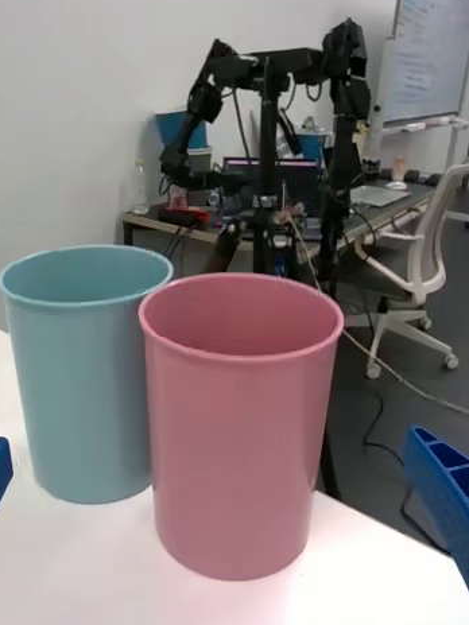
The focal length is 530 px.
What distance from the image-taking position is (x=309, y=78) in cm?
87.4

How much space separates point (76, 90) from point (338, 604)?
1733 millimetres

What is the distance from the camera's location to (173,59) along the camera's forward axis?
80.43 inches

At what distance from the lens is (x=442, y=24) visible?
3638 mm

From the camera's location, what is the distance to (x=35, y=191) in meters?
1.713

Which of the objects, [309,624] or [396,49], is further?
[396,49]

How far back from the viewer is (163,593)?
441 millimetres

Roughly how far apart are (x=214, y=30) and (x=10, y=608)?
2272mm

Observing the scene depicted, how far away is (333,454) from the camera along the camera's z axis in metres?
1.877

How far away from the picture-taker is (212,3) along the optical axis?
2127 millimetres

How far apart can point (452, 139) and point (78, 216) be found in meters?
3.917

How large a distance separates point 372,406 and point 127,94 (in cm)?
153.0

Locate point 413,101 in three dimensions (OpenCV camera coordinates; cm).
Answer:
(119.6, -141.9, 356.9)

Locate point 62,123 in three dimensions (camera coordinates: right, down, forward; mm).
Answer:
(-574, -634, 1719)

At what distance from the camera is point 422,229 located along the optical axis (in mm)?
2179

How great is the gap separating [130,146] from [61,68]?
40.1 centimetres

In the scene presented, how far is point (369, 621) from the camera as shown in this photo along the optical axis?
429 mm

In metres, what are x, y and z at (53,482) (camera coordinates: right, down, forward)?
(-0.183, 0.172, 0.526)

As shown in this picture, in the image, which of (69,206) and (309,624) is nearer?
(309,624)

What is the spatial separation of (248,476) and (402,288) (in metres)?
2.022

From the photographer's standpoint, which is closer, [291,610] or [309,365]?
[309,365]

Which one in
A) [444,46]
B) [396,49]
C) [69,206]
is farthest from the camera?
[444,46]

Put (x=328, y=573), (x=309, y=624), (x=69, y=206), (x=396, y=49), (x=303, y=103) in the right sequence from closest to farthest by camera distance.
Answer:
(x=309, y=624) < (x=328, y=573) < (x=69, y=206) < (x=303, y=103) < (x=396, y=49)
